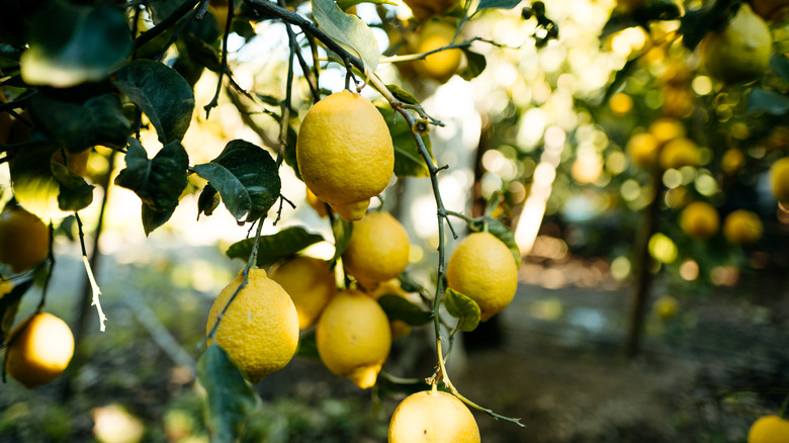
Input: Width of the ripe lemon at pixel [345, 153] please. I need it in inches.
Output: 2.8
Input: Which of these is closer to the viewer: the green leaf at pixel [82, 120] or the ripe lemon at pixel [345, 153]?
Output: green leaf
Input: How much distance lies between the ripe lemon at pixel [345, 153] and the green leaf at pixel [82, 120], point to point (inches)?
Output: 6.5
